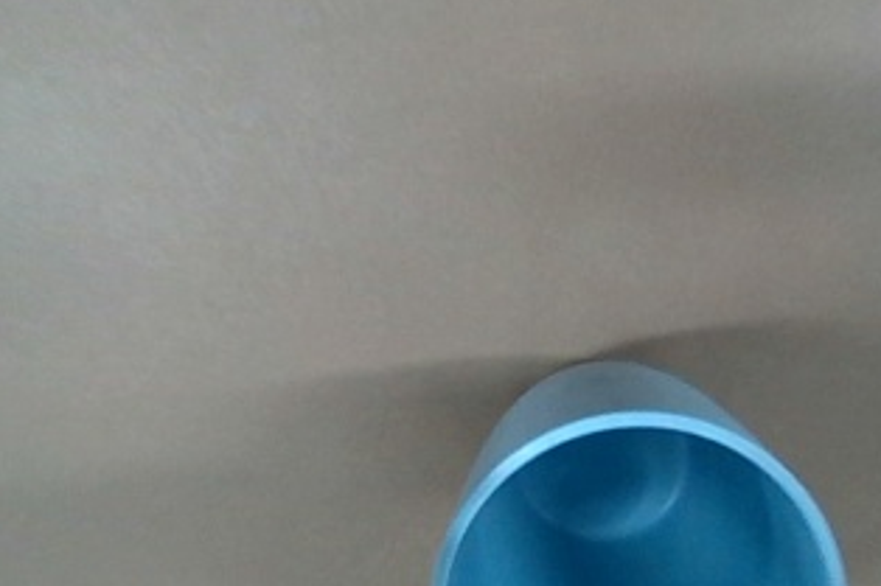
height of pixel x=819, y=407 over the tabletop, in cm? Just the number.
0.0
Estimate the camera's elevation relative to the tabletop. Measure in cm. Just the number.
28.7
